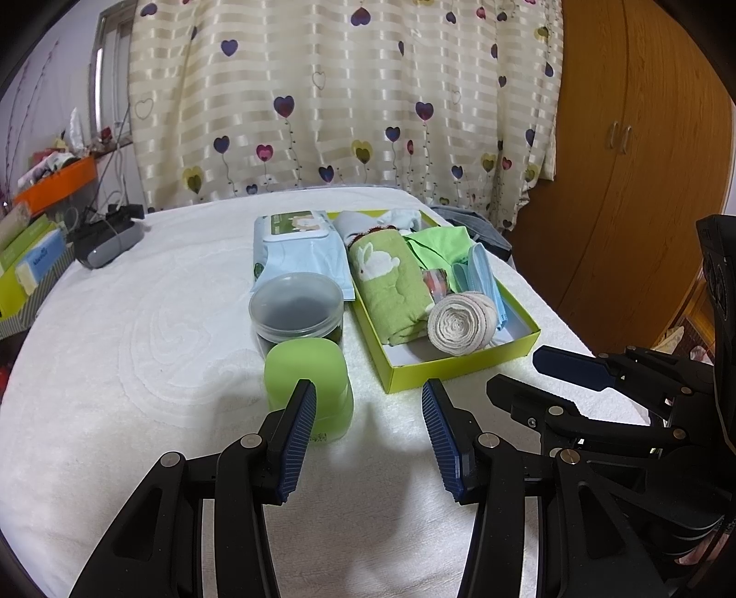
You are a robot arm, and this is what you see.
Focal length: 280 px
Measure the straight-line distance from the green jar at pixel (333,381) to the spot at (196,471). Tell me briefly. ~3.6 inches
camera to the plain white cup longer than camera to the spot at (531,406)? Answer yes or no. I'd need a view that shows the plain white cup, and this one doesn't.
distance from camera to the spot at (181,201)? Tell me briefly. The camera is 22.5 inches from the spot at (181,201).
What's the depth of the spot at (290,423) in this frame? Tell me briefly. Roughly 3.4 inches from the viewpoint.
